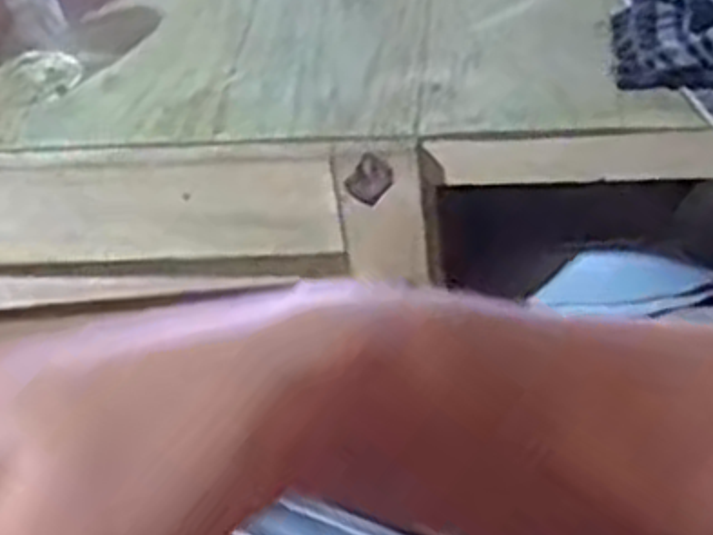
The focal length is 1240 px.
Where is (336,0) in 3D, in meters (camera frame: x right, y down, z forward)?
(-0.013, -0.192, 0.895)

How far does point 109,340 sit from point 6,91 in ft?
2.06

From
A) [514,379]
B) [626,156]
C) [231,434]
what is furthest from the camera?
[626,156]

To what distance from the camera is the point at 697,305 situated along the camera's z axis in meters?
0.90

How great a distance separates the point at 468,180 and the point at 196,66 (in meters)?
0.20

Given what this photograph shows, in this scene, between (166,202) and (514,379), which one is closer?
(514,379)

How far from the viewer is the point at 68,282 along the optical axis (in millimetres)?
846

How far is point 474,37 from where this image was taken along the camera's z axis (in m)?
0.84

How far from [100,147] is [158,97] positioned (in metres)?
0.06

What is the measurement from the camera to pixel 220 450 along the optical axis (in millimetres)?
240

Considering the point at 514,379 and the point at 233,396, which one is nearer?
the point at 233,396

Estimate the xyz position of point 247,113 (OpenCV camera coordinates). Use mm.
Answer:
(-67, -97, 790)

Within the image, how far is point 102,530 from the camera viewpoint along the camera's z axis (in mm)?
233

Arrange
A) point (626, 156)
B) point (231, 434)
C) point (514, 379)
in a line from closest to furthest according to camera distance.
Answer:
point (231, 434) → point (514, 379) → point (626, 156)

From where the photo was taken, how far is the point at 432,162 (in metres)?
0.77

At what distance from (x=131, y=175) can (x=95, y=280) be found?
0.324 feet

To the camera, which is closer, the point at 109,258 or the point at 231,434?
the point at 231,434

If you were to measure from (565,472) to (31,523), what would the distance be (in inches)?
5.58

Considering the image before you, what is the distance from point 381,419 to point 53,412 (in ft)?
0.26

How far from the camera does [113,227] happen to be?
0.80m

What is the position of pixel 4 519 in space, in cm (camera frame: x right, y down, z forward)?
(-6.1, 4.4, 23.0)

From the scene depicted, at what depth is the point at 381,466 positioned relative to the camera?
298mm

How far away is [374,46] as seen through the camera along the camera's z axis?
33.00 inches
